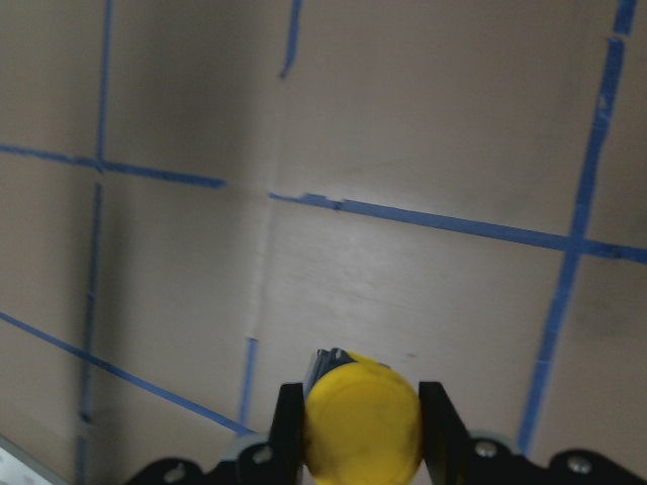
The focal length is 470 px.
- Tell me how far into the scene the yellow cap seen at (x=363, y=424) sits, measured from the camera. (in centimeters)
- About 14.2 cm from the camera.
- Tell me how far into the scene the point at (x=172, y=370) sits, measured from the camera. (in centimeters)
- About 51.0 cm from the camera.
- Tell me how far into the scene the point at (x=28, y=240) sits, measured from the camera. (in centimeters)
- About 62.0 cm from the camera.
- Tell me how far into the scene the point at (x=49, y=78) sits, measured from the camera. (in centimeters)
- About 57.2 cm from the camera.
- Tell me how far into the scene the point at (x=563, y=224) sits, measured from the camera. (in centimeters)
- About 31.8 cm from the camera.
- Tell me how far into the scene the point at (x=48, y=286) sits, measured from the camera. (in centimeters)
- About 60.7 cm from the camera.
